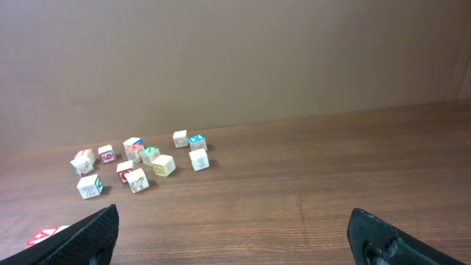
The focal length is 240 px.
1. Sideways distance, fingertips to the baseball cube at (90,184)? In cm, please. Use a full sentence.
The lateral offset of the baseball cube at (90,184) from the gripper fingertips is 25.9 cm to the left.
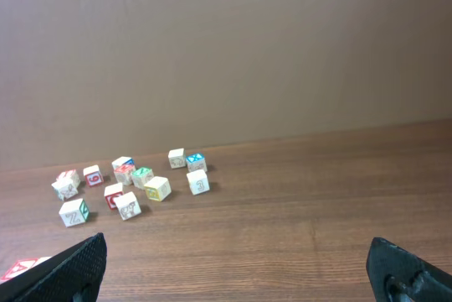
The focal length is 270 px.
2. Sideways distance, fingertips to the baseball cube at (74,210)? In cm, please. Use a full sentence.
The lateral offset of the baseball cube at (74,210) from the gripper fingertips is 25.9 cm to the left.
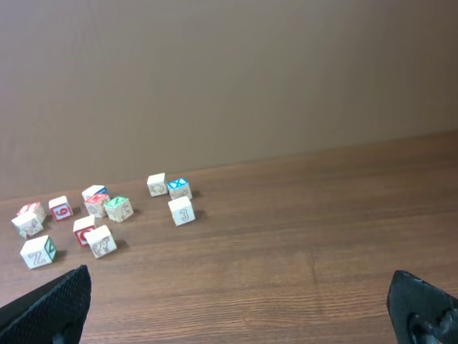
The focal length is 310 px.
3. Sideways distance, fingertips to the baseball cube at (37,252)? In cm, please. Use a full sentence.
The lateral offset of the baseball cube at (37,252) from the gripper fingertips is 28.0 cm to the left.
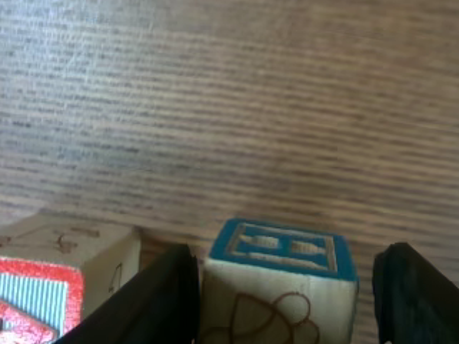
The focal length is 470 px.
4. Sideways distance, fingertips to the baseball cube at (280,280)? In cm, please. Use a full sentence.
The lateral offset of the baseball cube at (280,280) from the gripper fingertips is 0.1 cm to the left.
